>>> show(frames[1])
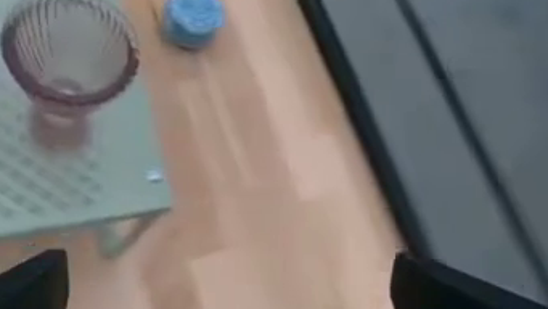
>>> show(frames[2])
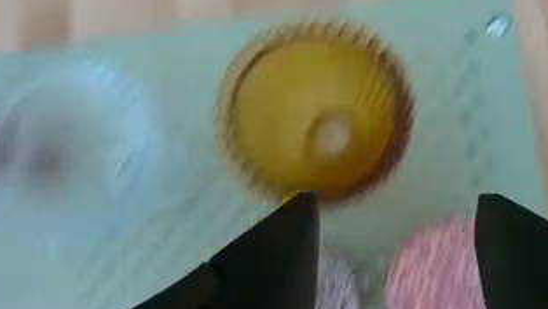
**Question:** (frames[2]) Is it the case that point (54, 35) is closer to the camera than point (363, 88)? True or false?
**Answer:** False

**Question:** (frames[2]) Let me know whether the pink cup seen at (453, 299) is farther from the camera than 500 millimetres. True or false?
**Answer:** False

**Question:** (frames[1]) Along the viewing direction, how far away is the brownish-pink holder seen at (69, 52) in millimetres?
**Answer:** I'd estimate 261 millimetres.

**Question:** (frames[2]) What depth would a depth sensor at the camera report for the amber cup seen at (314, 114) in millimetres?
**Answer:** Around 194 millimetres.

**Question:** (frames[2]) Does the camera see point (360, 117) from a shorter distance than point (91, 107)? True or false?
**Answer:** True

